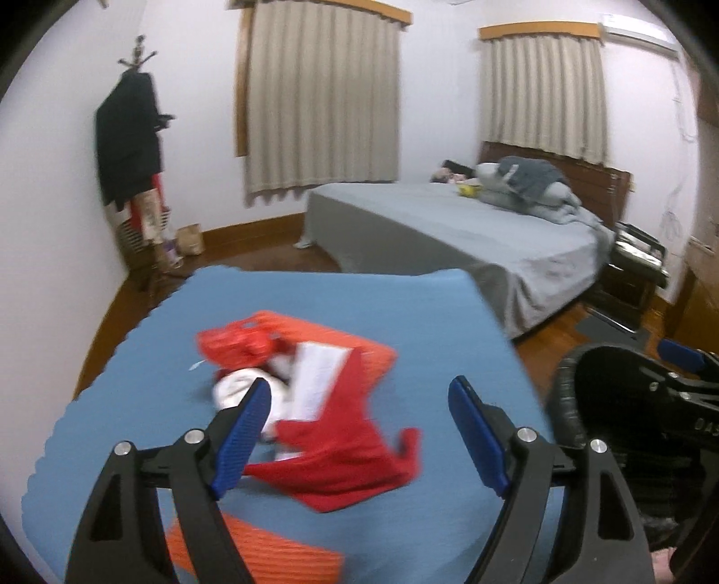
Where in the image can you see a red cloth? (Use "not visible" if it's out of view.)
[340, 454]

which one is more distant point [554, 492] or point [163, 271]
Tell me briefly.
Comparing how far point [554, 492] and point [163, 271] are from the camera, the farther is point [163, 271].

